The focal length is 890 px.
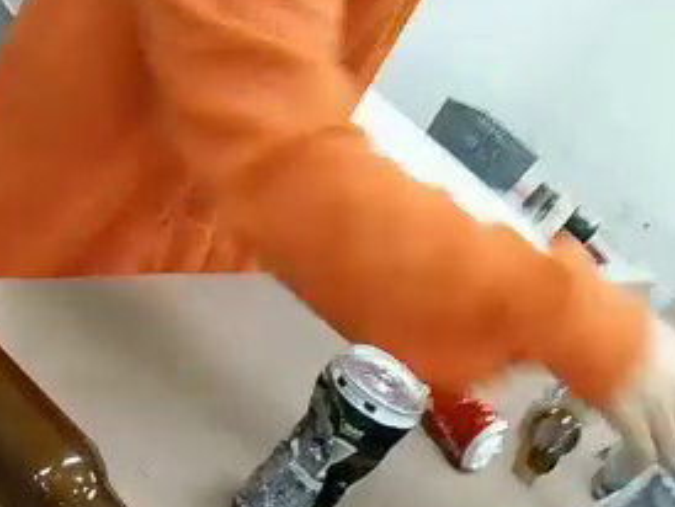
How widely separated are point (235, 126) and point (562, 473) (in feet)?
1.720

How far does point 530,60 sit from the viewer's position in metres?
3.621

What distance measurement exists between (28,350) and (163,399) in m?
0.096

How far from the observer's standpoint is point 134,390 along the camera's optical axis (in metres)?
0.550

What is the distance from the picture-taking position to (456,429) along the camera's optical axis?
2.416ft

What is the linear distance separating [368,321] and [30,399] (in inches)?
8.59

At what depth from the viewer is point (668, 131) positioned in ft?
11.096

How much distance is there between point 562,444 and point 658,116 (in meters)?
2.876

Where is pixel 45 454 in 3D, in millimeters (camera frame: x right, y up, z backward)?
(-135, -93, -392)

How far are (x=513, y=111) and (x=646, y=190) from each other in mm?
649

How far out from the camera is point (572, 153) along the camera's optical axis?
3608 mm

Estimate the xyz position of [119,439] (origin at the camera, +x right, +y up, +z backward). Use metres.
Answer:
(-0.126, -0.109, -0.502)

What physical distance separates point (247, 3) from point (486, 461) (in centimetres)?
42.4

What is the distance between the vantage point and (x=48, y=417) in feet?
1.332

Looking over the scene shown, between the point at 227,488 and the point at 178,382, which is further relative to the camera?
the point at 178,382

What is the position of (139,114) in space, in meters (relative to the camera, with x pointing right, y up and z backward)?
(-0.144, 0.104, -0.642)

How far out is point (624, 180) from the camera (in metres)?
3.500

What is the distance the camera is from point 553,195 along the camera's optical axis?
2.341 meters

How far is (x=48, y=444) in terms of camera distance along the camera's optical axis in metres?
0.395
